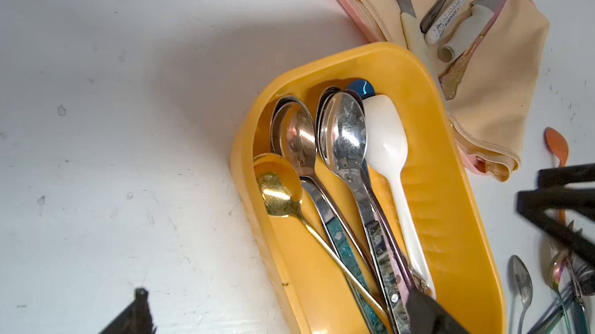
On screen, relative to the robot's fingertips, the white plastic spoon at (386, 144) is higher.
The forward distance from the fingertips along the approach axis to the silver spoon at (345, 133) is 14.1cm.
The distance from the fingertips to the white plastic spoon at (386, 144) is 17.9cm.
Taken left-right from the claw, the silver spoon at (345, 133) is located 5.0cm right.
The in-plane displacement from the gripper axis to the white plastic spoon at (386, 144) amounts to 8.8cm right and 2.4cm down.
